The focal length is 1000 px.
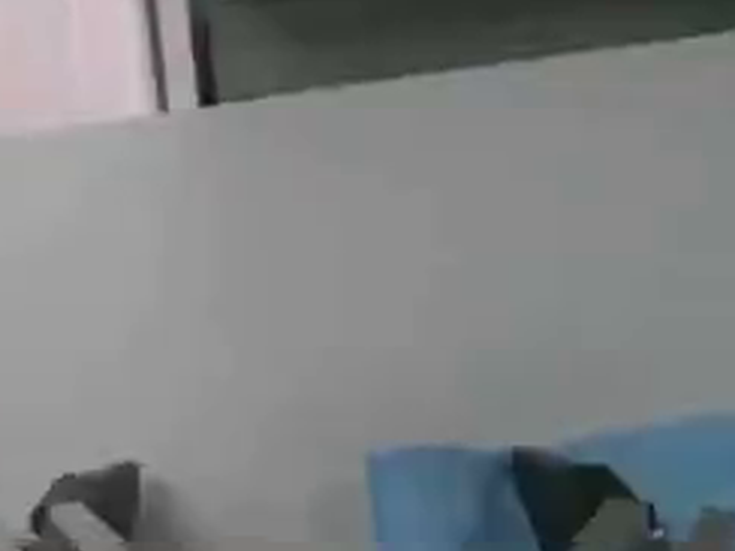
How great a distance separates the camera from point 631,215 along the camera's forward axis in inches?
12.79

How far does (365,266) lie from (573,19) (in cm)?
121.5

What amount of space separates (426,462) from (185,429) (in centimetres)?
6.3

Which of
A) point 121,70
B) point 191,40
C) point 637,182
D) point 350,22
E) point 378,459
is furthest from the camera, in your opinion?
point 121,70

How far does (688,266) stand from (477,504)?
125 millimetres

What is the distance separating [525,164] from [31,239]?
0.17 m

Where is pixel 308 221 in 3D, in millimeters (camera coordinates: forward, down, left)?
(323, -18, 20)

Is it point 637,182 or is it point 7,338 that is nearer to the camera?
point 7,338

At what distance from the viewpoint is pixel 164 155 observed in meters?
0.36

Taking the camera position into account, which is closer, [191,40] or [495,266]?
[495,266]

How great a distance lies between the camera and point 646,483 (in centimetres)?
23.1

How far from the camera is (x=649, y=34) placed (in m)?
1.48

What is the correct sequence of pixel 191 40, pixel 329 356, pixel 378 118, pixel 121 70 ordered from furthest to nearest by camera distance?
pixel 121 70 → pixel 191 40 → pixel 378 118 → pixel 329 356

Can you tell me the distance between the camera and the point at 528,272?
0.30m

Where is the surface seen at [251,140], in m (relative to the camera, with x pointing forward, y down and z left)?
(0.373, -0.051, 0.044)

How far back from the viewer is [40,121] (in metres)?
1.52

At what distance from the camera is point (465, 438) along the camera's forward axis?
0.799 feet

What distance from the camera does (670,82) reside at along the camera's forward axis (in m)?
0.41

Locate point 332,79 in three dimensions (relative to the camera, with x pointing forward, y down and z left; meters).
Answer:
(1.367, -0.270, 0.050)

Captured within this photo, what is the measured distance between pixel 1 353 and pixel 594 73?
0.870 ft

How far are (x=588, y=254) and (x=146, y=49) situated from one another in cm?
131.6

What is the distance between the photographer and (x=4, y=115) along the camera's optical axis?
1.51 m

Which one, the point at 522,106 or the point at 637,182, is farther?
the point at 522,106
